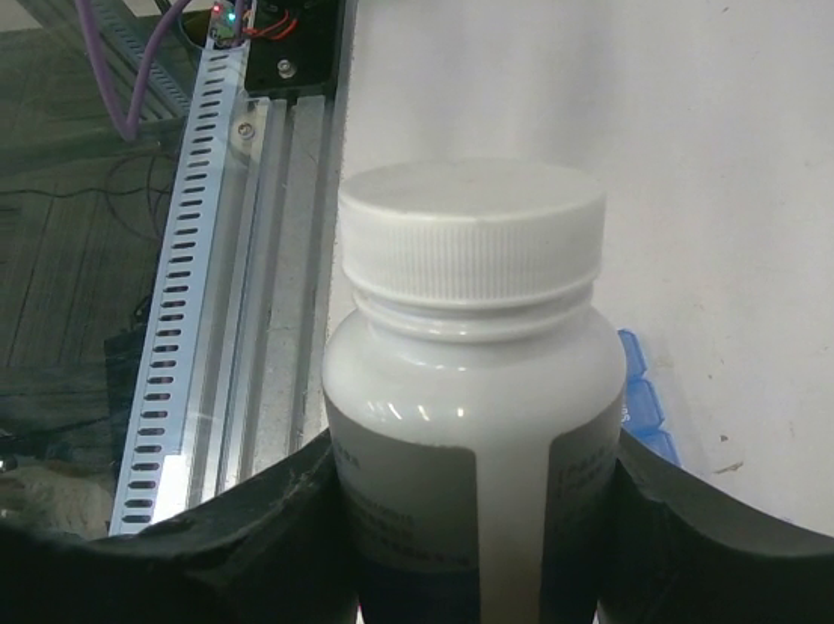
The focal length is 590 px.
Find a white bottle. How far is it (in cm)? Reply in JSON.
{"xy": [474, 370], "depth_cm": 8.0}
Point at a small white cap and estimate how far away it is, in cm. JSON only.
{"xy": [480, 232], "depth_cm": 7.1}
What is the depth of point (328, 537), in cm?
10.0
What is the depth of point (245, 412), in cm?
36.1
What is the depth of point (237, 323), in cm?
38.1
